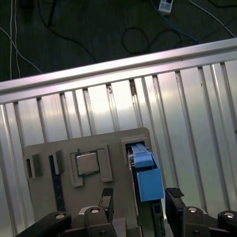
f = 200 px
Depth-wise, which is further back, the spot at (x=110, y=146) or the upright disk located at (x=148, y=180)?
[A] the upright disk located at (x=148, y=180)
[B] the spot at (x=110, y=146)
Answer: B
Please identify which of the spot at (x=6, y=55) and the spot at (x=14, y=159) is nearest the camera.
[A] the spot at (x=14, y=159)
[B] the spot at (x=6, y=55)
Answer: A
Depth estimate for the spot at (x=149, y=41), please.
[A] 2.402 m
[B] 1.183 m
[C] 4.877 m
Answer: B
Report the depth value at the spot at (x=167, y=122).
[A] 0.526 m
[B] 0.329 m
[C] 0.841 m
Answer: B
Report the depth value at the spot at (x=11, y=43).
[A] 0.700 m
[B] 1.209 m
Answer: B
